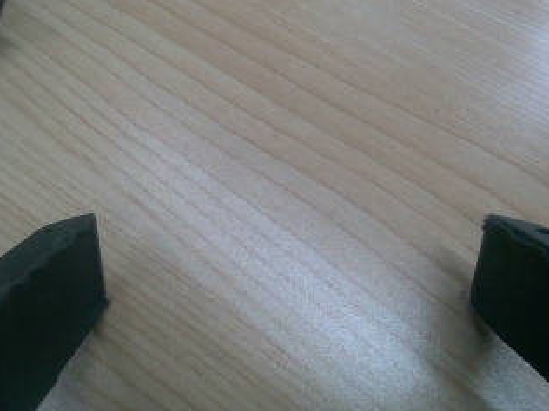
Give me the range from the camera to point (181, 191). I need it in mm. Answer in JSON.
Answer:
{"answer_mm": 108}
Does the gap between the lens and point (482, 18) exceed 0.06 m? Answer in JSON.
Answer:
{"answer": true}
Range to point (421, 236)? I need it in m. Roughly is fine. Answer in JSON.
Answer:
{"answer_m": 0.11}
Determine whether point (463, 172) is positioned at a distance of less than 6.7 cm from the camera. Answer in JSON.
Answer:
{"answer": false}
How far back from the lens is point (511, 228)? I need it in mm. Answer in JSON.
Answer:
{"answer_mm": 76}
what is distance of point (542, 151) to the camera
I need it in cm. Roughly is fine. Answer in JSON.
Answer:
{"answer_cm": 12}
